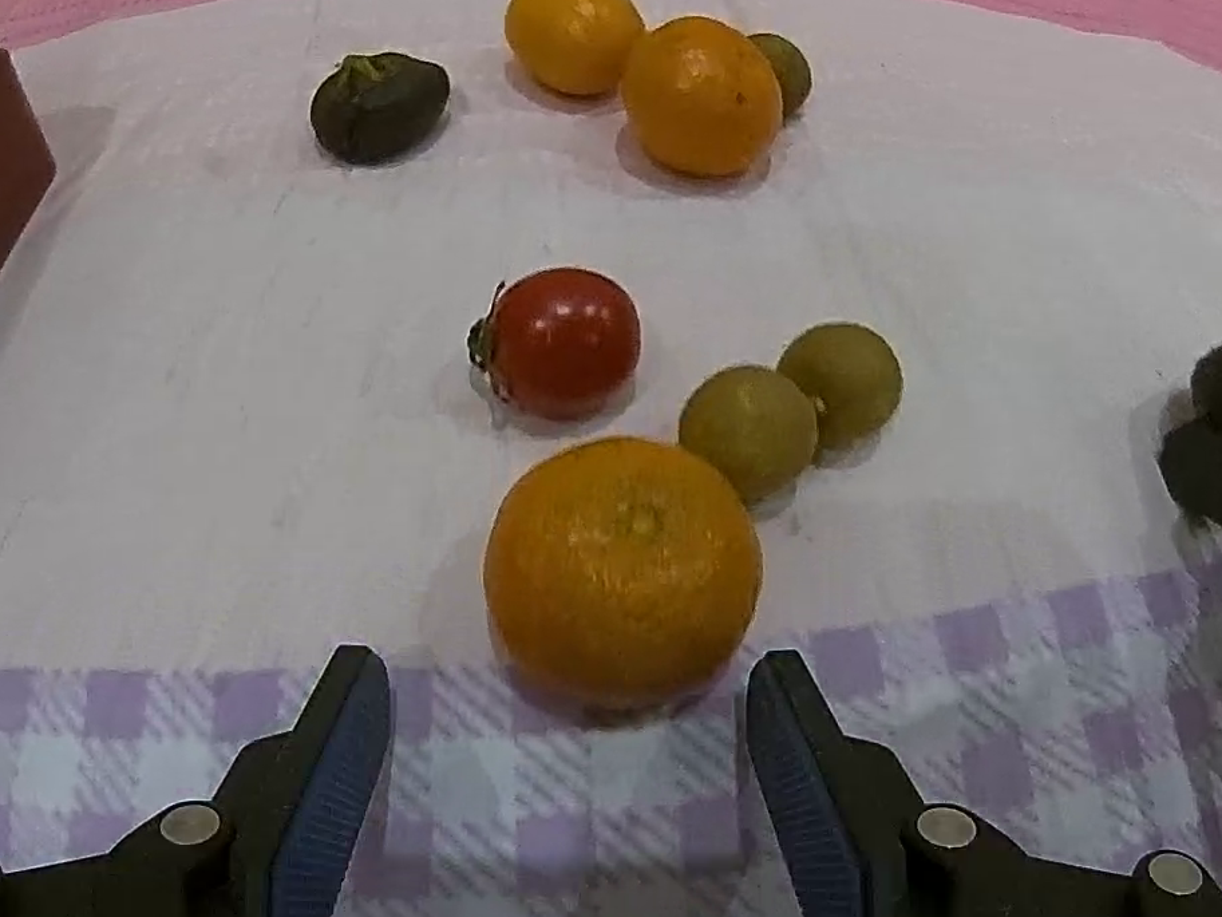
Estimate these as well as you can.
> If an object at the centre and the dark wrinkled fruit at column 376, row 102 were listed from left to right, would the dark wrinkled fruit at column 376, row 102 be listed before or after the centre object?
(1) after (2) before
2
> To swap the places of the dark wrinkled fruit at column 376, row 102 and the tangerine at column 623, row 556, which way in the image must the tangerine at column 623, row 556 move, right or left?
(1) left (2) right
1
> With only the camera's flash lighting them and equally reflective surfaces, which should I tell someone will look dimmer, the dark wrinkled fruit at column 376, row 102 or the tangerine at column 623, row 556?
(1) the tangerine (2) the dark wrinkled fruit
2
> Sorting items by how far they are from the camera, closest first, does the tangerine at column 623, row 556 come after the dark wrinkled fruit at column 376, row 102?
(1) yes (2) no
2
